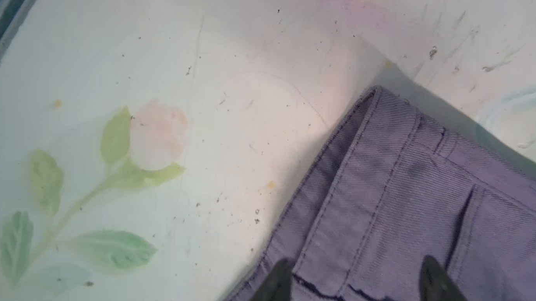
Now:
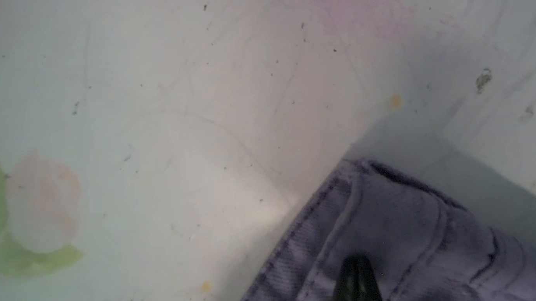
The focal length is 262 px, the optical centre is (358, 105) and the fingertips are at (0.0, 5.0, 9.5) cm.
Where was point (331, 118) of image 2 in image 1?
[352, 74]
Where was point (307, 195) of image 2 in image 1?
[338, 120]
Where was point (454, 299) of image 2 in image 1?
[426, 165]
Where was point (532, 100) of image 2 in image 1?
[457, 62]
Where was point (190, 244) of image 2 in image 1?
[262, 156]
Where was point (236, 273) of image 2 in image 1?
[292, 173]
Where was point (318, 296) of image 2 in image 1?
[350, 171]
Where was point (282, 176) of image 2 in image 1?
[323, 109]
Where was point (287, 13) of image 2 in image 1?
[327, 15]
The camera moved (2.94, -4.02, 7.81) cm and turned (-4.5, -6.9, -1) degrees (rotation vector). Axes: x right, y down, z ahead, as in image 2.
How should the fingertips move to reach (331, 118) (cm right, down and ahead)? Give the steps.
Same point in image 1: (352, 74)
Lens distortion: small
Corrected for the turn = (352, 74) rotated by (4.5, 6.9, 1) degrees = (385, 53)
Shift in y = 53 - 118 = -65 px
Pixels from centre = 53 - 105 = -52 px
Depth = (focal length × move down - pixels from centre × move ahead) / shift = (262 × (-4.02) - (-52) × 7.81) / (-65) = (-1053.24 - (-406.12)) / (-65) = -647.12 / (-65) = 10.0 cm
Right of the camera = (x - centre x) × depth / focal length = (331 - 358) × 10.0 / 262 = -1.0 cm
Down from the camera = (y - centre y) × depth / focal length = (118 - 105) × 10.0 / 262 = 0.5 cm
From the fingertips = (right, down, depth) - fingertips = (-1.0, 0.5, 10.0) - (0.0, 5.0, 9.5) = (-1.0, -4.5, 0.5) cm
Between the fingers? no
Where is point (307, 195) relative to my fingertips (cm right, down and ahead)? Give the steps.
Same point in image 1: (338, 120)
Lens distortion: small
Corrected for the turn = (338, 120) rotated by (4.5, 6.9, 1) degrees = (370, 99)
Shift in y = 99 - 195 = -96 px
Pixels from centre = 99 - 105 = -6 px
Depth = (focal length × move down - pixels from centre × move ahead) / shift = (262 × (-4.02) - (-6) × 7.81) / (-96) = (-1053.24 - (-46.86)) / (-96) = -1006.38 / (-96) = 10.5 cm
Right of the camera ≈ -2.0 cm
Down from the camera ≈ 3.3 cm
From the fingertips = (right, down, depth) - fingertips = (-2.0, 3.3, 10.5) - (0.0, 5.0, 9.5) = (-2.0, -1.7, 1.0) cm
Between the fingers? no
